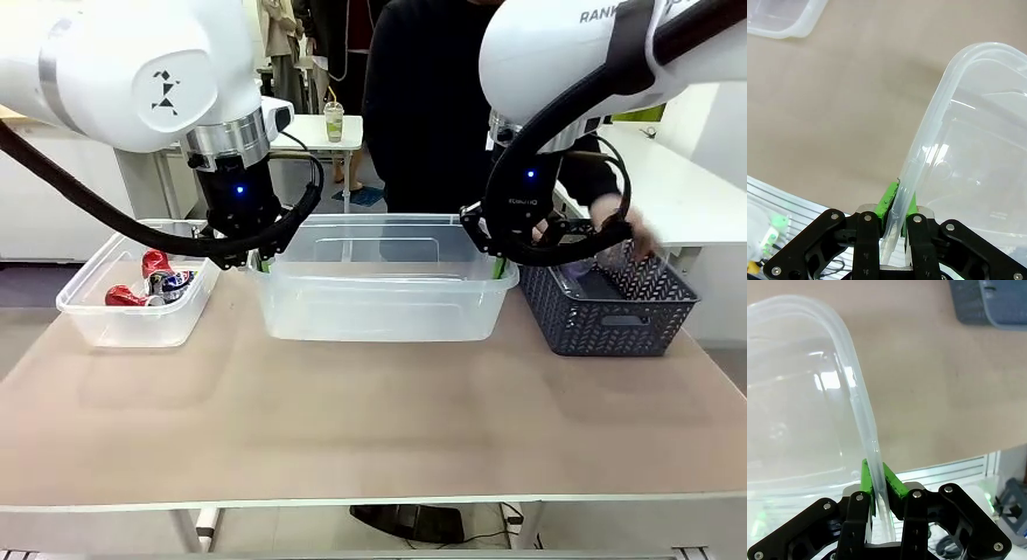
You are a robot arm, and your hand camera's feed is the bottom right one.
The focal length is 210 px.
Q: What's the z-distance of the wall near x=1013, y=465 from the camera? Answer in inches.
A: 61.8 in
Q: what is distance of the dark basket near x=1002, y=303 to the camera
Answer in inches.
A: 12.1 in
Q: How far into the scene is the spot at x=887, y=399, counting from the camera? Answer in inches.
A: 14.4 in
